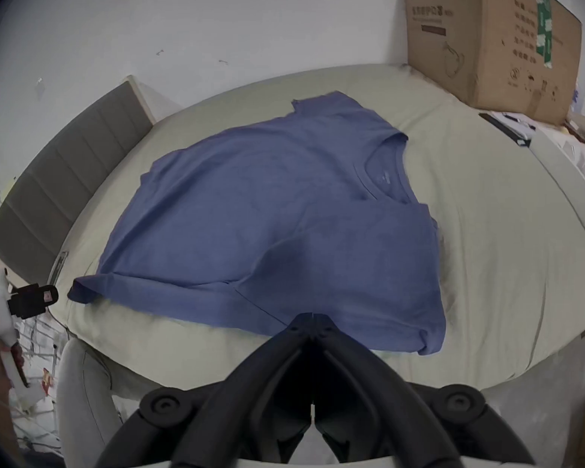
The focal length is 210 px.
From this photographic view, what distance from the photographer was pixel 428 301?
16.9cm

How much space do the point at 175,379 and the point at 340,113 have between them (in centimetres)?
57.2

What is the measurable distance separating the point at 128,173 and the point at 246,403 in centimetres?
87.0

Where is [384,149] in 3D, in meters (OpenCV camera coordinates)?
(0.155, -0.144, 0.323)

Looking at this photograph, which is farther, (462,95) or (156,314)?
(462,95)

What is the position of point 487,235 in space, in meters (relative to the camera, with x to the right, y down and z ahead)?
(0.243, 0.004, 0.192)

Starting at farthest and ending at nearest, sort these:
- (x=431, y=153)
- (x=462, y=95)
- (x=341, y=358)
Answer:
(x=462, y=95)
(x=431, y=153)
(x=341, y=358)

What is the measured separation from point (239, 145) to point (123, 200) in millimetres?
400

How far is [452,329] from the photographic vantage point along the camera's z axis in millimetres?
155

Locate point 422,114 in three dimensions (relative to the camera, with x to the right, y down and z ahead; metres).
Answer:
(0.297, -0.277, 0.379)

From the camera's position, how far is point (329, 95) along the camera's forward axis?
520 mm

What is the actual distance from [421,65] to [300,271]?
3.261ft

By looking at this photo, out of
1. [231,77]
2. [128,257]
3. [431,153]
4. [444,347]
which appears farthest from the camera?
[231,77]

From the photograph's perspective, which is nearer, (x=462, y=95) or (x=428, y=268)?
(x=428, y=268)

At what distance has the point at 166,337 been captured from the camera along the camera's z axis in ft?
0.76

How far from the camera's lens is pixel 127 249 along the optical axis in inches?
13.30

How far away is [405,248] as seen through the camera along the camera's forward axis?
207 millimetres

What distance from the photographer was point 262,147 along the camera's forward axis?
0.41m

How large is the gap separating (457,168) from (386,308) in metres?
0.27

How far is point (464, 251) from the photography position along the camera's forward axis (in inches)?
7.56

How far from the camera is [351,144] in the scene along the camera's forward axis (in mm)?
351

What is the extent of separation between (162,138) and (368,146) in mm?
827

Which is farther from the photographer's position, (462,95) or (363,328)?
(462,95)
